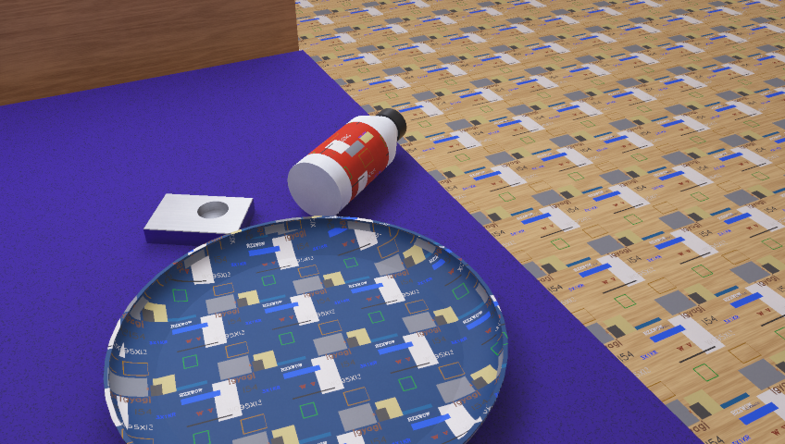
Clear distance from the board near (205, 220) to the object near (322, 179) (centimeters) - 2.9 cm
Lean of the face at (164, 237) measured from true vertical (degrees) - 0°
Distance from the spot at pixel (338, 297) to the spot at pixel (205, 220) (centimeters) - 12.9 cm
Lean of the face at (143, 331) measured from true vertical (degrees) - 64°
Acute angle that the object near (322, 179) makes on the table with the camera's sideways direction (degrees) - 61°
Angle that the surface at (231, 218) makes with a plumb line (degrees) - 90°
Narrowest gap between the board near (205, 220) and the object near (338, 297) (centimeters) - 1.0 cm
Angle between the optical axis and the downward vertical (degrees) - 54°
